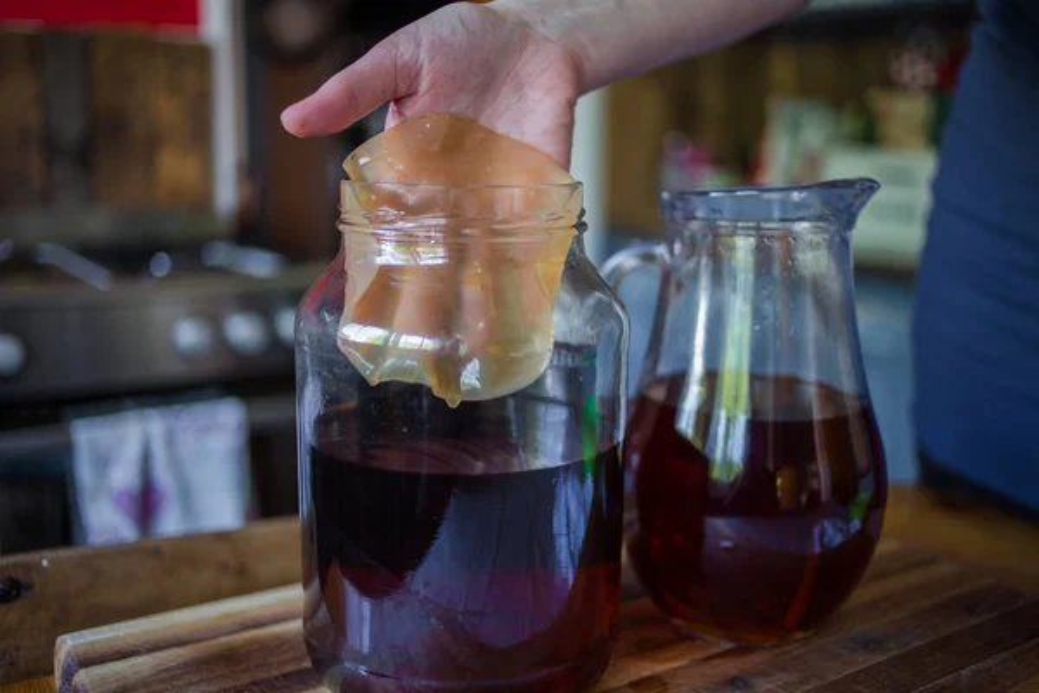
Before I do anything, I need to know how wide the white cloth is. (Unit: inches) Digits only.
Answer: 8.6
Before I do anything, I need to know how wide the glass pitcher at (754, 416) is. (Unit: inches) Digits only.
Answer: 5.0
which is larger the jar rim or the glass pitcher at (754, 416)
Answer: glass pitcher
